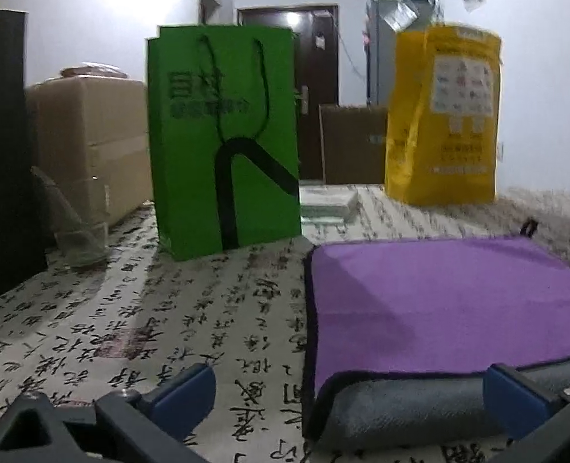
Roughly how far is point (x=177, y=40) from point (x=461, y=20) in the actual scene?
A. 2664 mm B. 11735 mm C. 5592 mm
A. 2664 mm

Roughly how far is point (x=29, y=182) from point (x=435, y=38) in the actual scene?
A. 297 mm B. 619 mm
B. 619 mm

Roughly how far is point (x=25, y=26) from point (x=49, y=102) in the actual scene?
A. 24 mm B. 11 mm C. 53 mm D. 114 mm
D. 114 mm

How far does point (x=461, y=20) lie from the point of view of this shot?
A. 946 mm B. 2443 mm C. 3926 mm D. 1520 mm
B. 2443 mm

How much distance separates the camera from point (x=78, y=215)?
A. 256 mm B. 484 mm C. 1738 mm D. 918 mm
B. 484 mm

the depth at point (x=435, y=38)?
A. 606 mm B. 1065 mm
A. 606 mm

How far off is point (x=177, y=40) from whoever took this picture?
A. 437 mm B. 255 mm C. 149 mm
A. 437 mm

Can you tell me whether point (x=25, y=26) or point (x=49, y=102) is closer to the camera?
A. point (x=49, y=102) B. point (x=25, y=26)
B. point (x=25, y=26)

